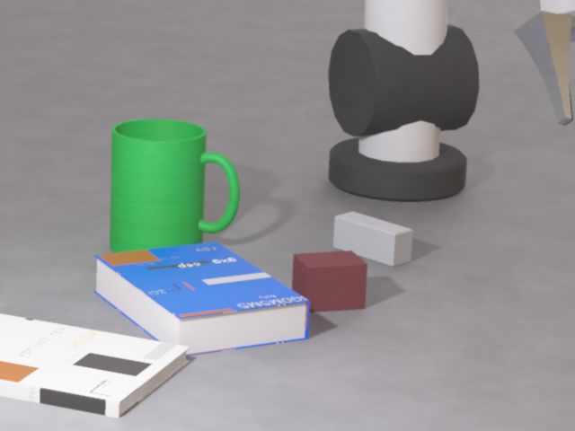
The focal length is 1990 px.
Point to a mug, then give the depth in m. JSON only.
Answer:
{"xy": [163, 185], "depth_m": 1.776}

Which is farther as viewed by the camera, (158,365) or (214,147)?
(214,147)

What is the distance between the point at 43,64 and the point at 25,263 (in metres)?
0.839

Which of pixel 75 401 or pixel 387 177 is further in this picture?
pixel 387 177

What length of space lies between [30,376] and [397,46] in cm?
67.4

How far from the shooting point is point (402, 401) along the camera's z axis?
4.899ft

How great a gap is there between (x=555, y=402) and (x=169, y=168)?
44.8cm

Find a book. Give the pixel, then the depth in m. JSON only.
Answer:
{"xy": [201, 298], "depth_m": 1.600}

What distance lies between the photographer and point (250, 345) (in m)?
1.594

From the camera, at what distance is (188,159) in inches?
70.08

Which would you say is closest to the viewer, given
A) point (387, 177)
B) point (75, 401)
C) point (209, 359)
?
point (75, 401)

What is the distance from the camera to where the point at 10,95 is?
7.861 ft

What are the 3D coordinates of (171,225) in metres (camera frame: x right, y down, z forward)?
(-0.105, 0.009, 1.789)

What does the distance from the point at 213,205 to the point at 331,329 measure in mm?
370

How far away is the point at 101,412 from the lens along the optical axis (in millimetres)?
1442

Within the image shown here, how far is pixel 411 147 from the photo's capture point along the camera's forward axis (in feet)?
6.674

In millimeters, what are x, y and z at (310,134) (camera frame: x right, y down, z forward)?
(26, -93, 2278)

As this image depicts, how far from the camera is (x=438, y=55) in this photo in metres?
2.017

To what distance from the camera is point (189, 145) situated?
177.7 centimetres
